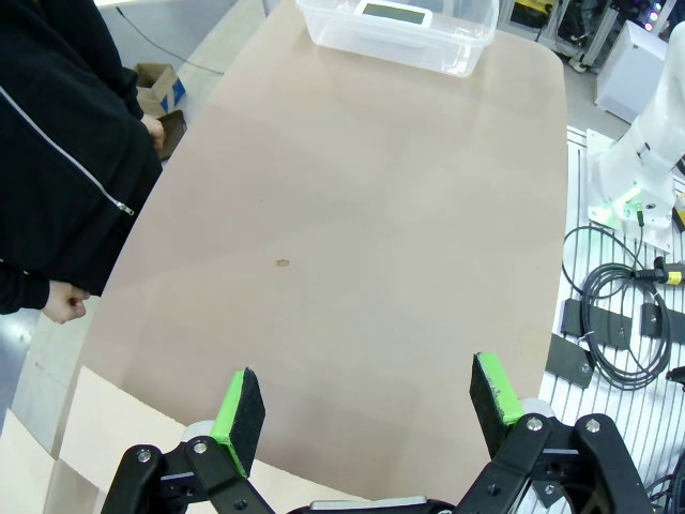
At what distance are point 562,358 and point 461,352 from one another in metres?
0.25

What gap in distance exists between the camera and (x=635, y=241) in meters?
0.62

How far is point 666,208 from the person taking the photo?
576mm

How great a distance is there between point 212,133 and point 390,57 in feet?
1.06

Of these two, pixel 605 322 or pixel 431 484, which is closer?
pixel 431 484

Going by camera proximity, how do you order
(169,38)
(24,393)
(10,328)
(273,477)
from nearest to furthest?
1. (273,477)
2. (24,393)
3. (10,328)
4. (169,38)

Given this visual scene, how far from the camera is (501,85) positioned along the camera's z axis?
0.58m

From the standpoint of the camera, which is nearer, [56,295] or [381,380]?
[381,380]

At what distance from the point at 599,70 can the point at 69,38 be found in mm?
2492

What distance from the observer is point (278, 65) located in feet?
2.02

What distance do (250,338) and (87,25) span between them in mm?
539

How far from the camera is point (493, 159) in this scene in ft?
1.74

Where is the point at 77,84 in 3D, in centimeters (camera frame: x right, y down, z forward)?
(-38.1, -25.6, 42.7)

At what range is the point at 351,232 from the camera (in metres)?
0.50

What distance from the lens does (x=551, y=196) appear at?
506 mm

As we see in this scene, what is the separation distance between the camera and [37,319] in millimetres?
1433

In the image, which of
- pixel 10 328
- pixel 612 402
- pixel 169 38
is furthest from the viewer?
pixel 169 38

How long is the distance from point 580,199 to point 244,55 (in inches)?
27.73

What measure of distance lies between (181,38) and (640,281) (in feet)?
7.76

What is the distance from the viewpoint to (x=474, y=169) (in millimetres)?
525

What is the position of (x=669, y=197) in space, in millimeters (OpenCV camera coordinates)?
(644, -124, 554)

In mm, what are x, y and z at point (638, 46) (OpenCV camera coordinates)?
(1409, -1013, 1223)

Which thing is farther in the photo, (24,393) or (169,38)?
(169,38)
